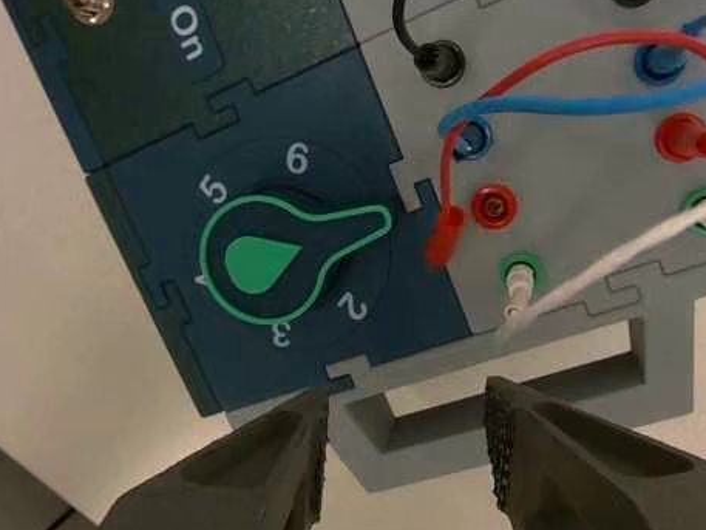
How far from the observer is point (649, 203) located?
0.194 meters

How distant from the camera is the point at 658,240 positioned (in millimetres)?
195

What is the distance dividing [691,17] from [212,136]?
14.8 cm

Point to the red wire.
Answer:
(634, 39)

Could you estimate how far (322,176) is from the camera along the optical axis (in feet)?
0.709

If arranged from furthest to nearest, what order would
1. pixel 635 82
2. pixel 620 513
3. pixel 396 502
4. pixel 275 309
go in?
pixel 396 502
pixel 275 309
pixel 635 82
pixel 620 513

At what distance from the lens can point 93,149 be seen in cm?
23.5

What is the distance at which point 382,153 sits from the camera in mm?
210

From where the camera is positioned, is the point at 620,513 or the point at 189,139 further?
the point at 189,139

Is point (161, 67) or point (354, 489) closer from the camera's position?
point (161, 67)

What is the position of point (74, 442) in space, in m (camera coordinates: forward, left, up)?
(0.380, 0.161, -0.104)

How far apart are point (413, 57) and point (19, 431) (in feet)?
1.084

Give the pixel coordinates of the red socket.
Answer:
(493,204)

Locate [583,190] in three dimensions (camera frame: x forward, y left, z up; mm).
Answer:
(198, -70, 22)

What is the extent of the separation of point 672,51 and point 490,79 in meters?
0.050

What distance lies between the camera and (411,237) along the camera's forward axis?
21.4 centimetres

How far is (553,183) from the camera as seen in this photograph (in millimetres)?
199

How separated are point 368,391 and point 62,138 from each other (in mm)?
211

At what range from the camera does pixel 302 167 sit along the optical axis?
8.55 inches
